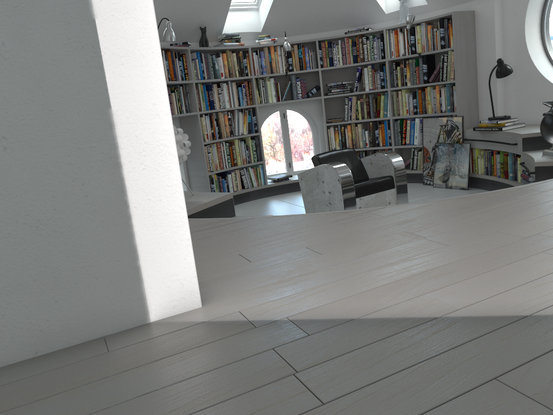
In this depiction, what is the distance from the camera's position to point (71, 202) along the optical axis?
1.29 meters

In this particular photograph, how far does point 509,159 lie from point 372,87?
7.02 ft

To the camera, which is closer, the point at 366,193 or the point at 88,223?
the point at 88,223

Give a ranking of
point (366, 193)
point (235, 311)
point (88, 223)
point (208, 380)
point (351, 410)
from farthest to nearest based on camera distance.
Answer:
point (366, 193) → point (235, 311) → point (88, 223) → point (208, 380) → point (351, 410)

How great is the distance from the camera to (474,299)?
132cm

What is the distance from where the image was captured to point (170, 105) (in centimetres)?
556

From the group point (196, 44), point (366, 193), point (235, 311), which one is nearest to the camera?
point (235, 311)

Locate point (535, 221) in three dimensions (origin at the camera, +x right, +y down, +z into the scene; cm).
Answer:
(104, 12, 192)

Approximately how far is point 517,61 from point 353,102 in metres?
2.05

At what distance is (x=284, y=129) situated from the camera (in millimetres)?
7105

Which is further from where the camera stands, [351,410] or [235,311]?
[235,311]

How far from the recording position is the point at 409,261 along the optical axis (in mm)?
1662

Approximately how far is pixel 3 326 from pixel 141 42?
84 centimetres

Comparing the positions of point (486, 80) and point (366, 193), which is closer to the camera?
point (366, 193)

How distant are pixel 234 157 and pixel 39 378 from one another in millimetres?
5293

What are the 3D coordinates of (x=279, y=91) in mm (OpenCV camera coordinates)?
(41, -1398, 6595)

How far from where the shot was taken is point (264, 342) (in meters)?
1.22

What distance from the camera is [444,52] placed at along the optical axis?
5886 mm

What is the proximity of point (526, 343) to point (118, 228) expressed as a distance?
3.52 ft

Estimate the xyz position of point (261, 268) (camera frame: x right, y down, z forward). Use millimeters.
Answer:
(-55, 280, 1769)

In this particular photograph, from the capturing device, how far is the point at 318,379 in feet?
3.40

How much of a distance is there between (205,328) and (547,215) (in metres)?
1.50

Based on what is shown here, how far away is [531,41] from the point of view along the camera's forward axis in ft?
17.4
